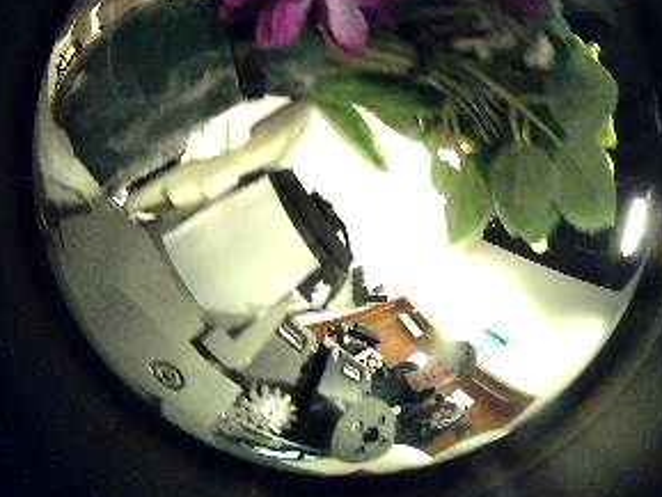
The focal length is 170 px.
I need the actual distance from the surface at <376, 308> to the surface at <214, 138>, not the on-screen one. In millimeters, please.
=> approximately 1669 mm
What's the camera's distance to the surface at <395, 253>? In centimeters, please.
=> approximately 146.7 cm
